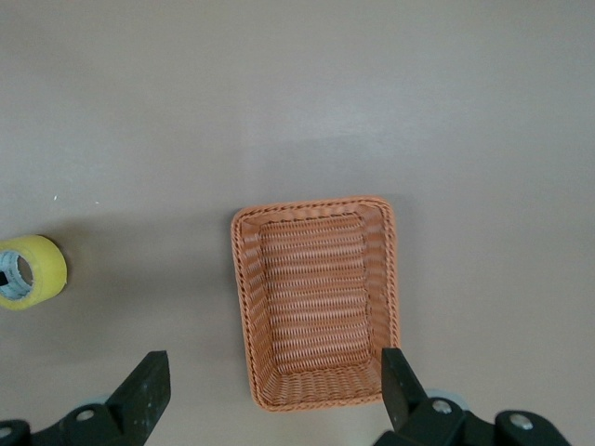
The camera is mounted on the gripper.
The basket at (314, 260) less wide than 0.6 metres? Yes.
